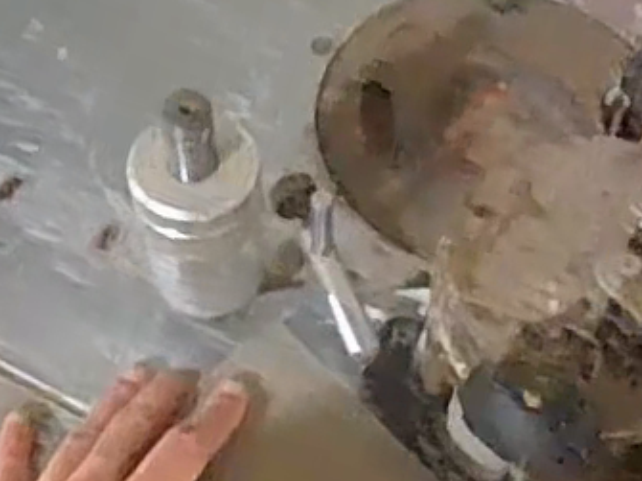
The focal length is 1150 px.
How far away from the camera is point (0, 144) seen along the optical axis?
0.616 m

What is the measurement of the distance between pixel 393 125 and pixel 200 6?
0.142 m

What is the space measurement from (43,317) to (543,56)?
0.318 metres

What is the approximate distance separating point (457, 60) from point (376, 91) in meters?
0.052

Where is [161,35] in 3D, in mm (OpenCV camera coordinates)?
(-89, -116, 657)

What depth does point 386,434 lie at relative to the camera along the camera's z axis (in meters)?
0.540

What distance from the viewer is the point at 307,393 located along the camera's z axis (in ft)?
1.773

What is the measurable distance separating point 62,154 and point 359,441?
0.725 ft

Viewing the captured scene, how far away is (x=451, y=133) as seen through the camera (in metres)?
0.618

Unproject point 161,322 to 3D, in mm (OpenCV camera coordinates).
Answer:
(-76, 40, 558)

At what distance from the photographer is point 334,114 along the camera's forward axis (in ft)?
2.043

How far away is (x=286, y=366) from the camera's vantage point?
54.4 cm

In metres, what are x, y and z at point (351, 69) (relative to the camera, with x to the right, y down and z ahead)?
(0.018, -0.094, 0.636)

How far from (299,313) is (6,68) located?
0.740 ft

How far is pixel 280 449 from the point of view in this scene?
1.725 feet

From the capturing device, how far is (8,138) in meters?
0.617

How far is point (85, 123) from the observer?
62.3cm
